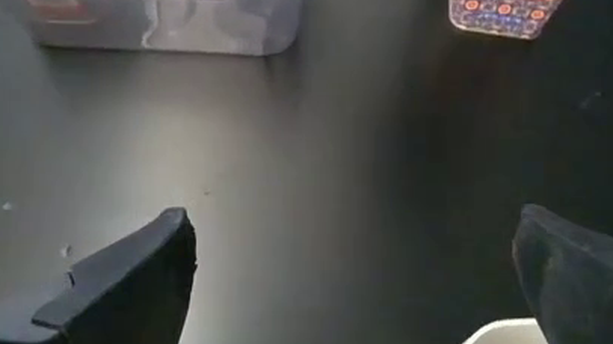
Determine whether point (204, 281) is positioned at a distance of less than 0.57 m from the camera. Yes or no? Yes.
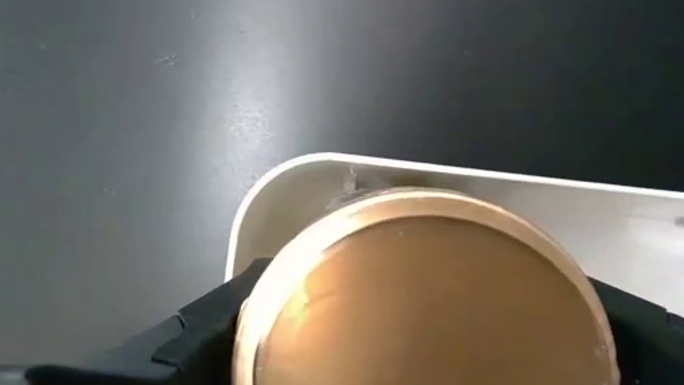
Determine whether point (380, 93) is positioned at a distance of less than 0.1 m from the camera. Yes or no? No.
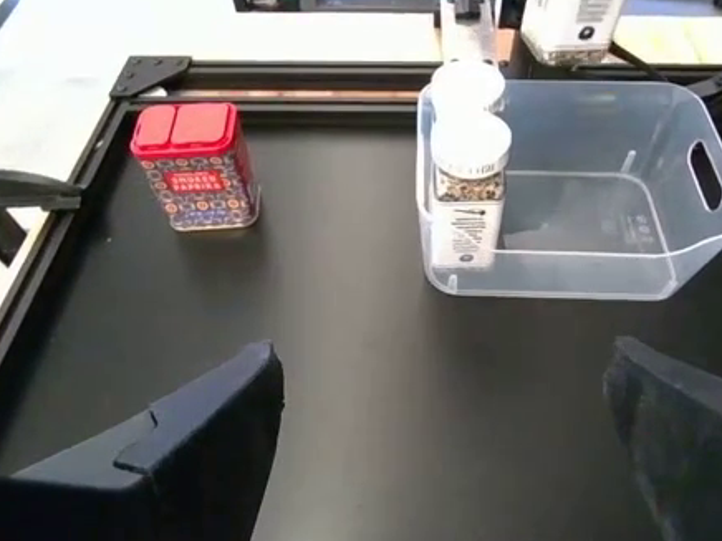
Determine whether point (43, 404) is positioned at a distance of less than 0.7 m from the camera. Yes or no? Yes.
